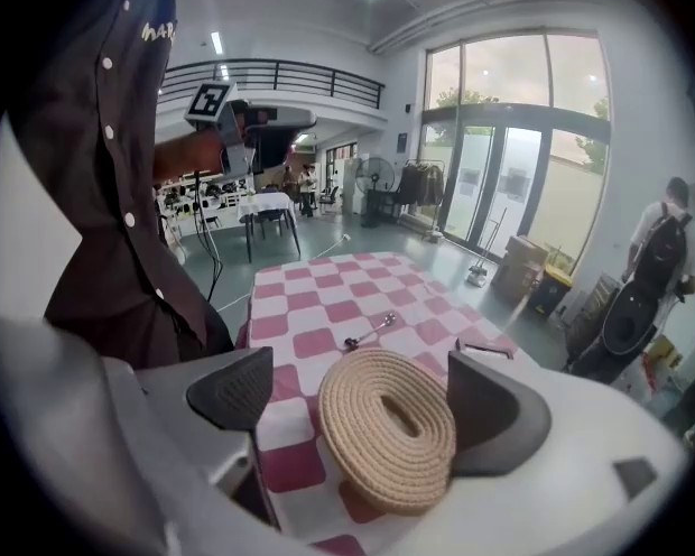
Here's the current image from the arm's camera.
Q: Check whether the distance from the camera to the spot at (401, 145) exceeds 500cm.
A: no
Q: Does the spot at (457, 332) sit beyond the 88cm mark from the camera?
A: no
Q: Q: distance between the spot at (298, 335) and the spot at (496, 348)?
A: about 45cm
